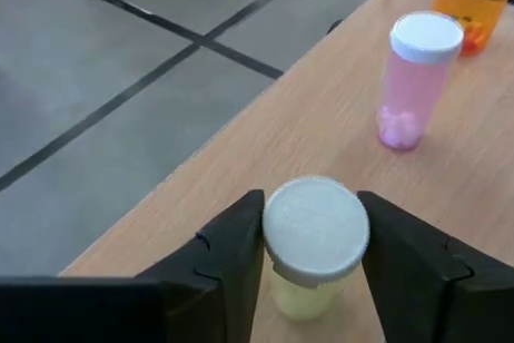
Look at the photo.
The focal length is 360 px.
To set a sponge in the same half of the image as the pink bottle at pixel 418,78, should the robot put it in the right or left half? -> Right
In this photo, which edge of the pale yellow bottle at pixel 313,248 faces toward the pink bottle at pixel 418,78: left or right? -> Right
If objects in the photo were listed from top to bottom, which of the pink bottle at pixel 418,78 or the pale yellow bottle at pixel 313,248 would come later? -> The pale yellow bottle
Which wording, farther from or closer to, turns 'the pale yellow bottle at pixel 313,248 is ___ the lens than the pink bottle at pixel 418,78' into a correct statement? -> Closer to
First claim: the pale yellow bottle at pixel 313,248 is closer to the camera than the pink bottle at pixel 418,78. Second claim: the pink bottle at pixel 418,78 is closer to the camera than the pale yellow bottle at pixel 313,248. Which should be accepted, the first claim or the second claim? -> The first claim
